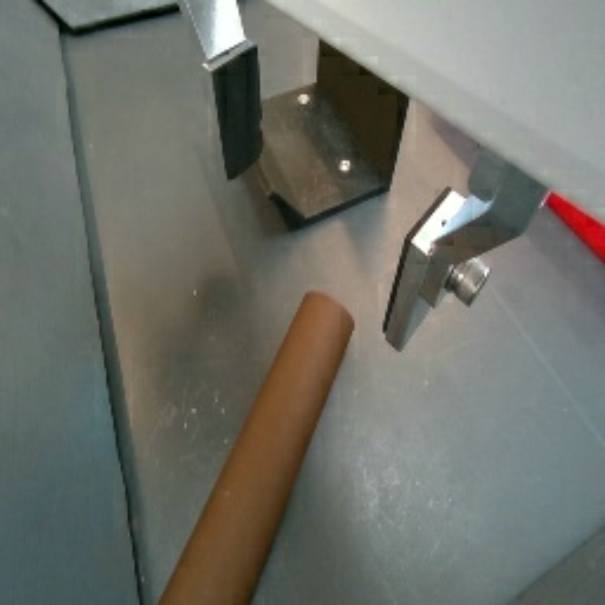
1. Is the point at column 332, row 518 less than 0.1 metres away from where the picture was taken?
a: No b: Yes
a
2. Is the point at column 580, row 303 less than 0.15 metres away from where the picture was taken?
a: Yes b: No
b
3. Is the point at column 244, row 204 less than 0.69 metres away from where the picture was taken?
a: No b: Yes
b
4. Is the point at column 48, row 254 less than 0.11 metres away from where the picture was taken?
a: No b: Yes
a
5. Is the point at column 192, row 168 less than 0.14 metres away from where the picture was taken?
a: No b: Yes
a
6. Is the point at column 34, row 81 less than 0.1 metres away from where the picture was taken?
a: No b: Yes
a
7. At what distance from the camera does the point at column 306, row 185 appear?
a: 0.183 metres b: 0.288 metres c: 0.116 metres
b
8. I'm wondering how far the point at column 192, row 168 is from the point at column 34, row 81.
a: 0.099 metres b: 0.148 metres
b
